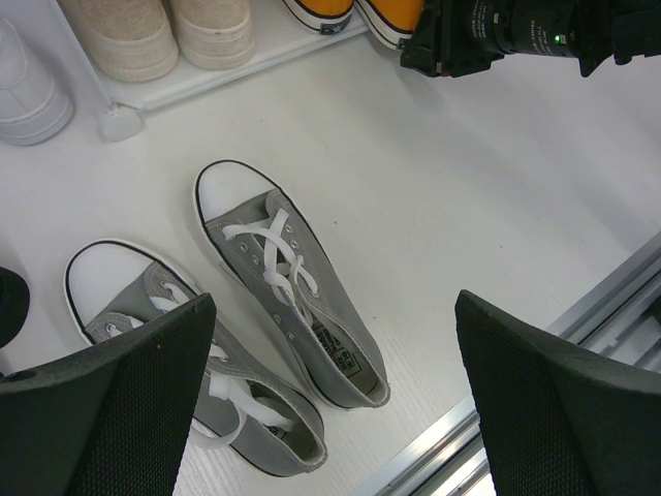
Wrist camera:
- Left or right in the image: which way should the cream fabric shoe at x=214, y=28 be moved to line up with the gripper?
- right
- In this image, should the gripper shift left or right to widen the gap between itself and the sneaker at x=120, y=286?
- right
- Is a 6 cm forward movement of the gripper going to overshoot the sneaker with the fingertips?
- no
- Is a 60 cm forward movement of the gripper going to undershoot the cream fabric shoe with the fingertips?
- no
